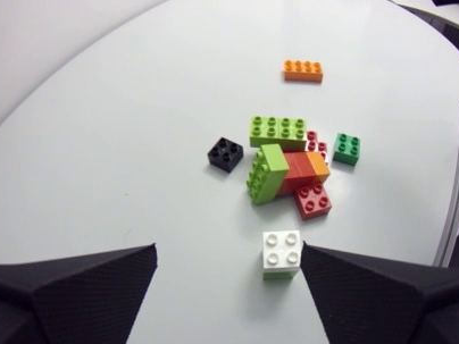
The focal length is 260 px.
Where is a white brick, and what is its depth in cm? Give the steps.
Pixel: (281, 251)
Edge pixels: (282, 231), (282, 273)
Span in the image = 273 − 231 = 42 px
Actual span ≈ 3.5 cm
Depth = focal length × actual span ÷ span in the image = 260 × 3.5 ÷ 42 = 21.7 cm
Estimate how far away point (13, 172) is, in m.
0.373
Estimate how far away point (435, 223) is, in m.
0.241
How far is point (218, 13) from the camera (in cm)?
56.1
